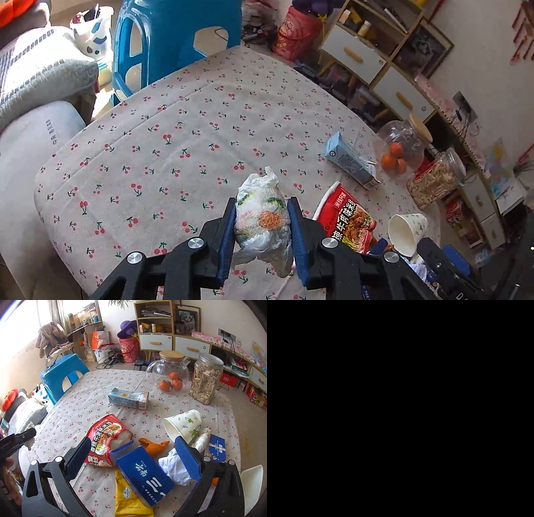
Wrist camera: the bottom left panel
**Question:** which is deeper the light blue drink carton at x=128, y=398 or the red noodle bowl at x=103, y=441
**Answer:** the light blue drink carton

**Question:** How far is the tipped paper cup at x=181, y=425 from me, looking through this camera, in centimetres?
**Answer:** about 20.3 centimetres

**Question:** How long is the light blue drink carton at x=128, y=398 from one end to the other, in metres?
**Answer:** about 0.121 metres

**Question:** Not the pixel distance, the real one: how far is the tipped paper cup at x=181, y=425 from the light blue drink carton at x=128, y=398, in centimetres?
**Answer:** about 16.3 centimetres

